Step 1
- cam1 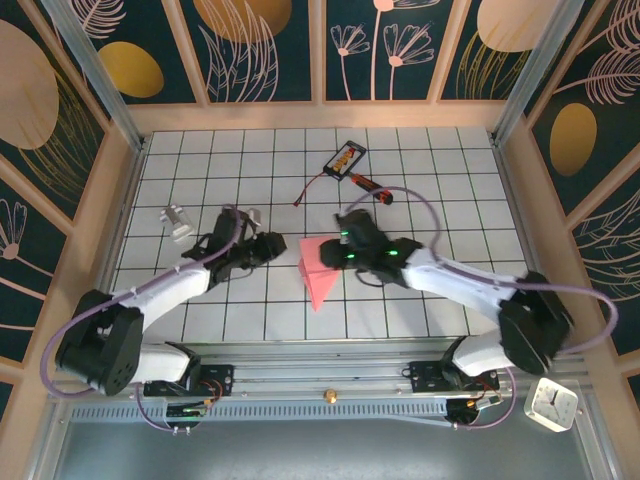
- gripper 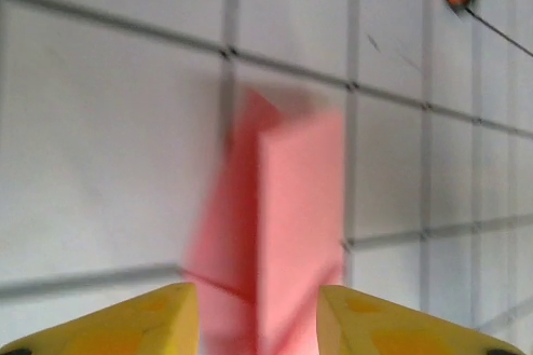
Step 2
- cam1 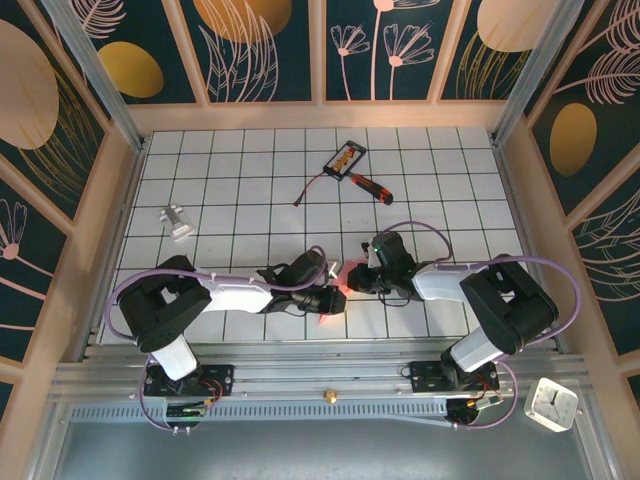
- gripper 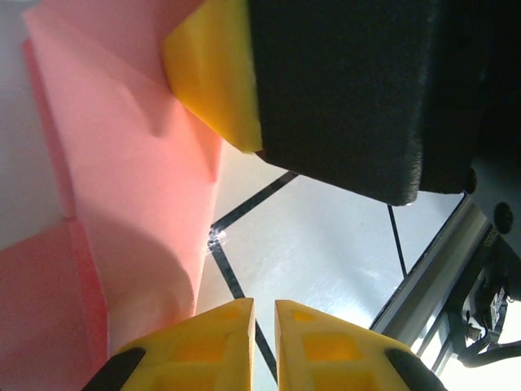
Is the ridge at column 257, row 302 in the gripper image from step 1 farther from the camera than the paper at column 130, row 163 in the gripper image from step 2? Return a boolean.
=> True
